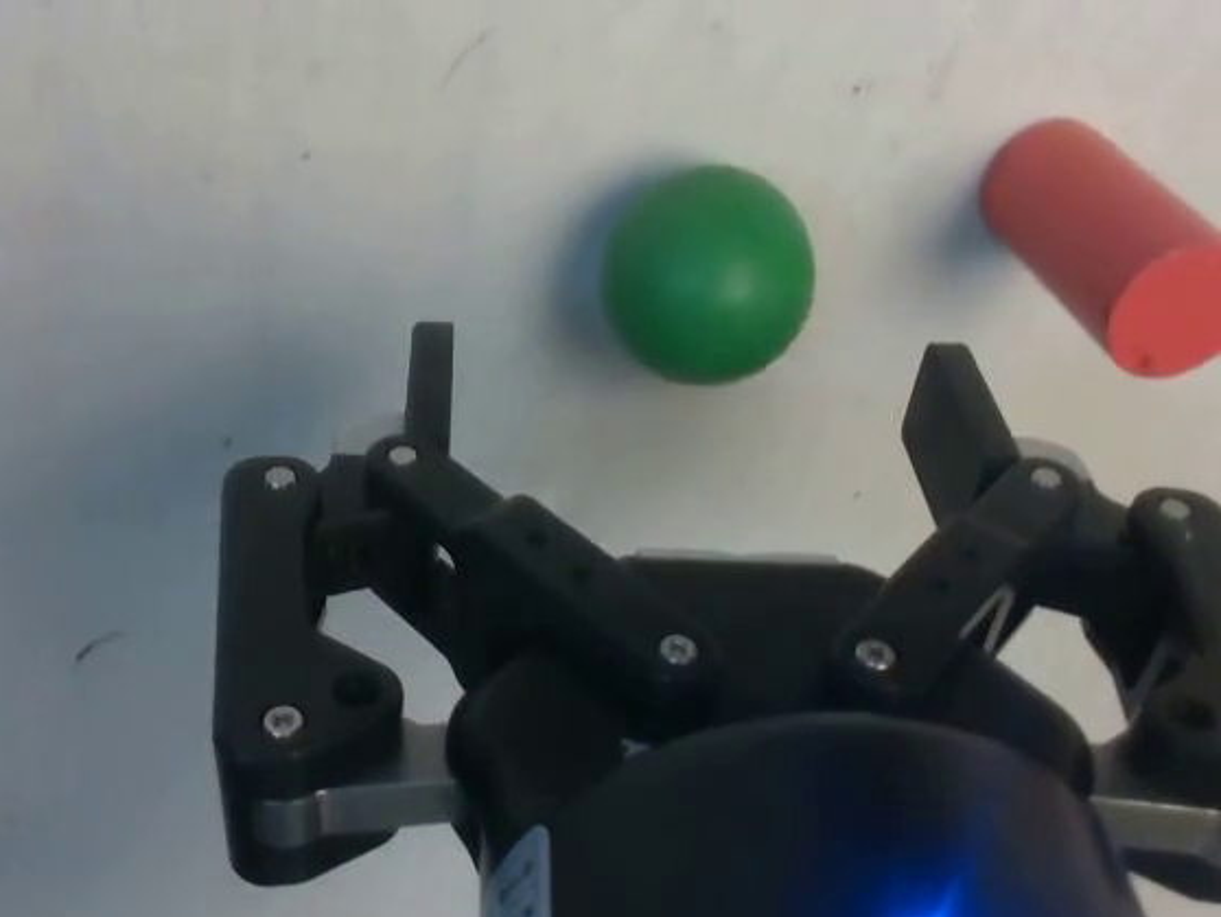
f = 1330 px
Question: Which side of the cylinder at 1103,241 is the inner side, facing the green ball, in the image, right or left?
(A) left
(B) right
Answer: A

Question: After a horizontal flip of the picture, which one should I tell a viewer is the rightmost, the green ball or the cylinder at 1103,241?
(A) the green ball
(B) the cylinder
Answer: A

